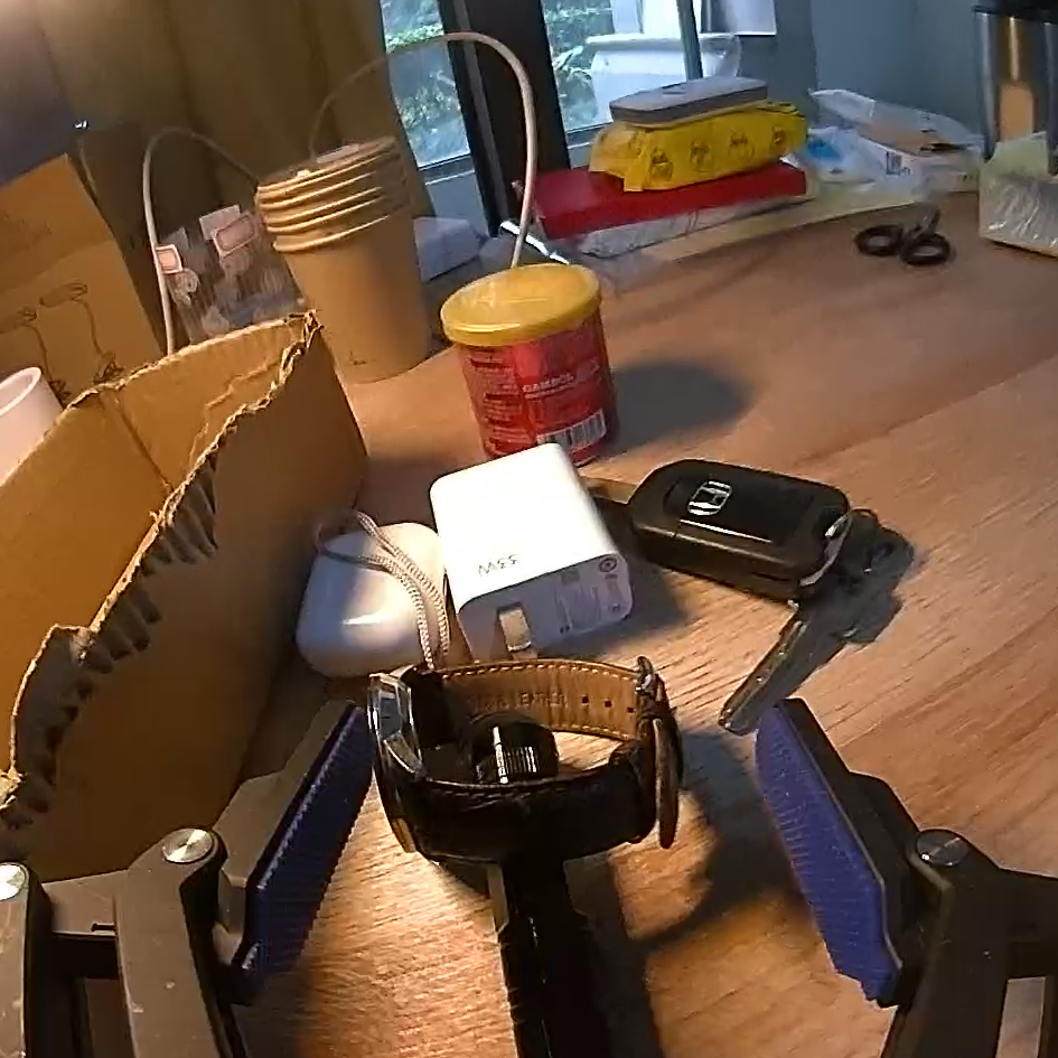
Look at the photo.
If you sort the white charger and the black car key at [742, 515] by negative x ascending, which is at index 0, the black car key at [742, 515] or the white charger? the black car key
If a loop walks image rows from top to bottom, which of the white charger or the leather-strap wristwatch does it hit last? the leather-strap wristwatch
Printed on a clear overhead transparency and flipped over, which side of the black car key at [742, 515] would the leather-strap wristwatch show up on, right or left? right
